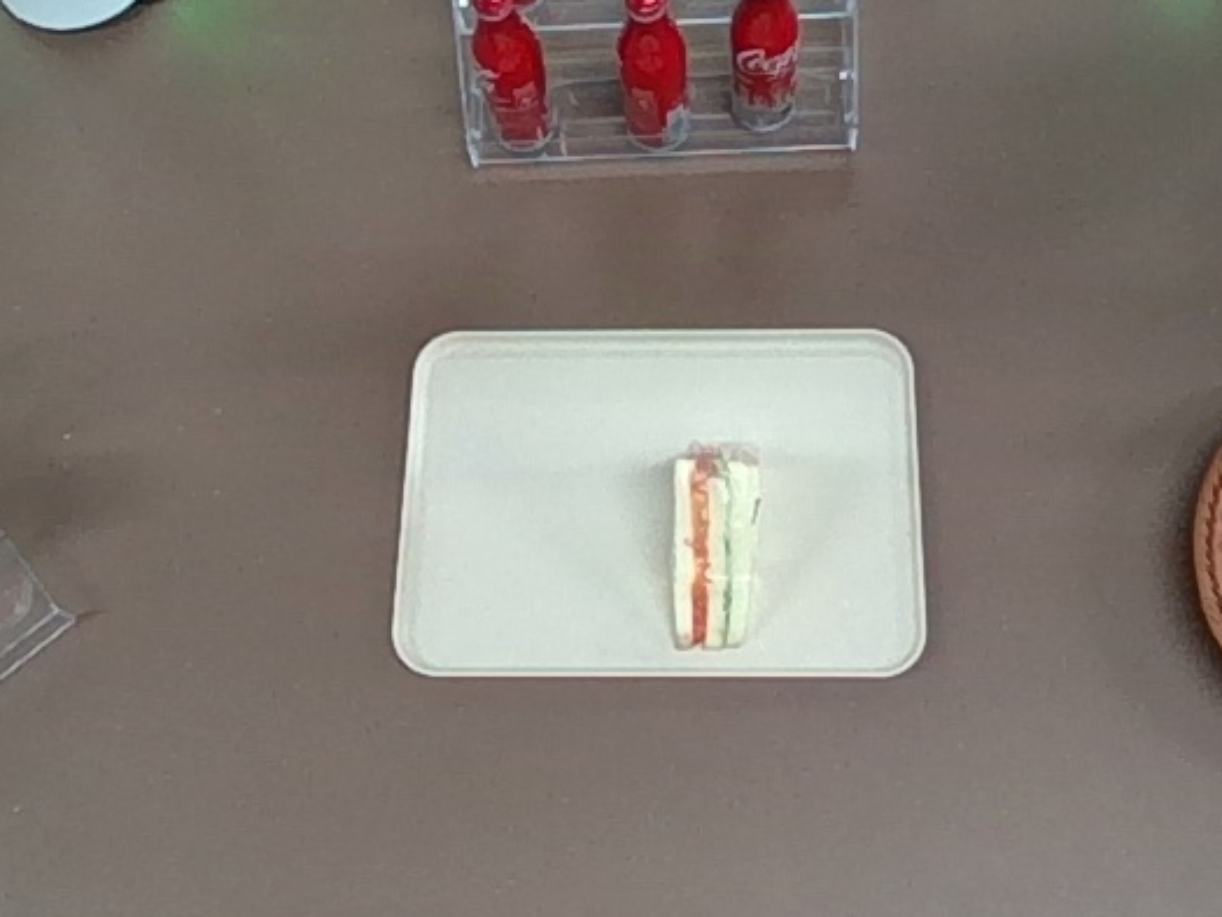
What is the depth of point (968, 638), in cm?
107.3
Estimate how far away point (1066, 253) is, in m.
1.185
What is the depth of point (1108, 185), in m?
1.202
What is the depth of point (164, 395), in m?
1.176
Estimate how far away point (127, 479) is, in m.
1.149
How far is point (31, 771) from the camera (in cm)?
106.7
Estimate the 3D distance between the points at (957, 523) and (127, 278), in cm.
67.1
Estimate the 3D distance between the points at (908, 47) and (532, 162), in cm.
32.2
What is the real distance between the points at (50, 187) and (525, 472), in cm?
47.2
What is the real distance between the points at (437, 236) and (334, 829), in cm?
45.8
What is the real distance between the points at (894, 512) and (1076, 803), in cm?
23.3
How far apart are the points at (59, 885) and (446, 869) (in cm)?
26.2
